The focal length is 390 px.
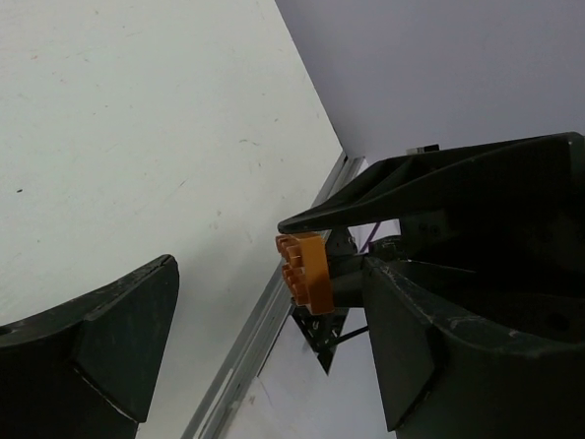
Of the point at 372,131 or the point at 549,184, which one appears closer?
the point at 549,184

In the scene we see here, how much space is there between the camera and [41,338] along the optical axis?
69 mm

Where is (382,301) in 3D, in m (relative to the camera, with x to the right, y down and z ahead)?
(0.027, 0.025, 0.117)

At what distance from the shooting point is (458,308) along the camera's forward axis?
0.307ft

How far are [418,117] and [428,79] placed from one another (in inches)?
2.63

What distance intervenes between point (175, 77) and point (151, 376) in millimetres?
337

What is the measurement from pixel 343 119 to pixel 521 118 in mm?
288

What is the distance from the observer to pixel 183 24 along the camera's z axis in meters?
0.407

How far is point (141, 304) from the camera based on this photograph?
4.33 inches

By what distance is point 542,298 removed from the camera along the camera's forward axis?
5.95 inches

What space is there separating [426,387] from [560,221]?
0.109 m

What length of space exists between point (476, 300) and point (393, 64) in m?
0.551

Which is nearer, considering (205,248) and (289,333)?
(205,248)

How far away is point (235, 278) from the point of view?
411 millimetres

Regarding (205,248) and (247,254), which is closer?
(205,248)

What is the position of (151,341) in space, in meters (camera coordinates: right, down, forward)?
(-0.044, 0.038, 0.118)

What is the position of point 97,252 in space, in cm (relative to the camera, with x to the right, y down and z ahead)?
(-14.7, 2.5, 28.8)

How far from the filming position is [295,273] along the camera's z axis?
16.7 cm

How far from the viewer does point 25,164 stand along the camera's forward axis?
25.5 centimetres

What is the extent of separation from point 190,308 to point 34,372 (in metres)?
0.299

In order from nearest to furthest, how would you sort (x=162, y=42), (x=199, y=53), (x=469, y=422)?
(x=469, y=422) < (x=162, y=42) < (x=199, y=53)

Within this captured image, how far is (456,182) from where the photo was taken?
161mm

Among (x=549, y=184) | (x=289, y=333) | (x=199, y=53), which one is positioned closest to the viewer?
(x=549, y=184)
